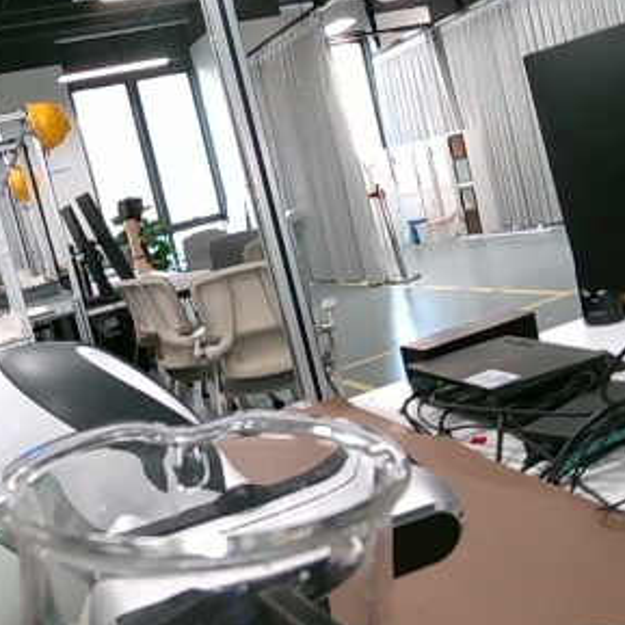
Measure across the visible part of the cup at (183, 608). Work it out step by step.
Real size ≈ 4.6 cm
Edge pixels: (24, 608), (390, 608)
Apparent size = 390 - 24 = 366 px
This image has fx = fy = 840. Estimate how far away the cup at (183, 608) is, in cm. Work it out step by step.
Distance from the camera = focal length × real size / apparent size = 840 × 4.6 / 366 = 10.6 cm
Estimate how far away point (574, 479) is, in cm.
86.3
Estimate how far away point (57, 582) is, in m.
0.10
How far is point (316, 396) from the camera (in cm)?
137.4
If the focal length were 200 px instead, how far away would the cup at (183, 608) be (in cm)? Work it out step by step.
Distance from the camera = focal length × real size / apparent size = 200 × 4.6 / 366 = 2.5 cm
